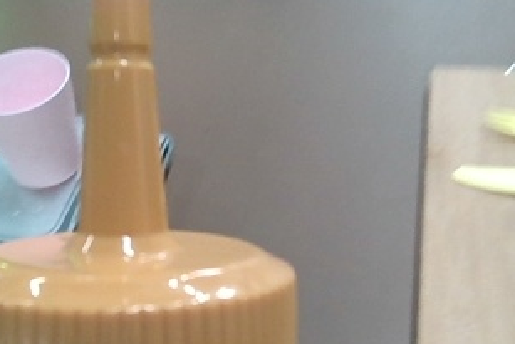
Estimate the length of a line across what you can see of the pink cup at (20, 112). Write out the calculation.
Actual size ~ 10.2 cm
Edges: (12, 51), (31, 187)
Apparent size = sqrt((31 - 12)**2 + (187 - 51)**2) = 137 px
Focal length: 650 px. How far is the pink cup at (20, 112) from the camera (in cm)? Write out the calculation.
Depth = focal length * actual size / apparent size = 650 * 10.2 / 137 = 48.4 cm
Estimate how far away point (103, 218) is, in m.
0.089
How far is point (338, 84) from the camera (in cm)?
59.6
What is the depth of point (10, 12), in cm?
77.5
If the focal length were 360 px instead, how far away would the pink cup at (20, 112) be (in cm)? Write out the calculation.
Depth = focal length * actual size / apparent size = 360 * 10.2 / 137 = 26.8 cm
